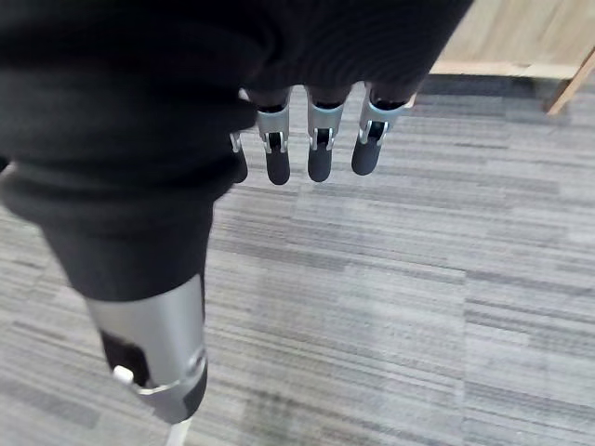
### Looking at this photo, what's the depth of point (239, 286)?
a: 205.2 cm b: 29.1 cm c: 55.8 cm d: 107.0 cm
c

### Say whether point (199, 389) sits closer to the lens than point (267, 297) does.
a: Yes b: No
a

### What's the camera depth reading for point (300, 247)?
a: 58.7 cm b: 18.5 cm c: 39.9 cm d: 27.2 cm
a

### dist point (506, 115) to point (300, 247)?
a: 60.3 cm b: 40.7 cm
a

